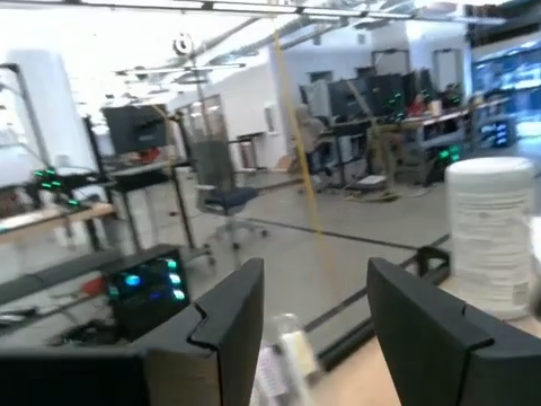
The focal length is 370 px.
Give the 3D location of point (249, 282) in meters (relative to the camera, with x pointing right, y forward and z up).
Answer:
(-0.005, 0.087, -0.019)

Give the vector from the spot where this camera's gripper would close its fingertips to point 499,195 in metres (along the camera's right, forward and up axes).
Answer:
(0.276, 0.340, 0.029)

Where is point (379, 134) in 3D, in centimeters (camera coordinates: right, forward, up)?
(132.7, 441.6, 82.9)

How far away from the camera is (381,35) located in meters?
5.326

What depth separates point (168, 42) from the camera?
16.222 ft

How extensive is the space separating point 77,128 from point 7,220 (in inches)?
82.26

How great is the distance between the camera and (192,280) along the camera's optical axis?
3.009 m

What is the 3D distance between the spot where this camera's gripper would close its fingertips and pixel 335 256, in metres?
2.920

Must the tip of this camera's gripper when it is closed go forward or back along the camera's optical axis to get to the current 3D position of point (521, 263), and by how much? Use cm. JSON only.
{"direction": "forward", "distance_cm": 35.6}

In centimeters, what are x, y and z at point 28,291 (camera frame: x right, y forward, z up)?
(-139.4, 212.1, -51.2)

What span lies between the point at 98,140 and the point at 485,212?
2.861m

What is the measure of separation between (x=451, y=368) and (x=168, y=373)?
49 millimetres

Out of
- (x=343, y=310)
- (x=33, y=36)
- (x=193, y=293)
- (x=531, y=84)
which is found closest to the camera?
(x=343, y=310)

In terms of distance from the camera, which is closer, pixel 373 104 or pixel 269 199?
pixel 373 104

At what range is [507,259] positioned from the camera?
18.29 inches

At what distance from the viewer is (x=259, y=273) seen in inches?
3.66

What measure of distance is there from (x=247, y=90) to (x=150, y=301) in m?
4.361

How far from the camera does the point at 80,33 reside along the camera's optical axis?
13.324 ft

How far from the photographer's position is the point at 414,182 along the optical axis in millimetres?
4449

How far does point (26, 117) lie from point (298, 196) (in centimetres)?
330.4

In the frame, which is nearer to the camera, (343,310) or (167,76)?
(343,310)

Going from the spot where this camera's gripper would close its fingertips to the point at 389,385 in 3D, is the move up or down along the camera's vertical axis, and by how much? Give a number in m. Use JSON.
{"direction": "down", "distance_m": 0.190}

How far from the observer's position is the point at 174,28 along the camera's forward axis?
4.963m

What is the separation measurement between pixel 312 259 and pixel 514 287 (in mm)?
2537

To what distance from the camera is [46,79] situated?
3839 mm

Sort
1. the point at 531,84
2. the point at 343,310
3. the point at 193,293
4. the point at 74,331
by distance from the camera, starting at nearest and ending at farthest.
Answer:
1. the point at 343,310
2. the point at 74,331
3. the point at 193,293
4. the point at 531,84

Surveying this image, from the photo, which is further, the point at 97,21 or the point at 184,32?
the point at 184,32
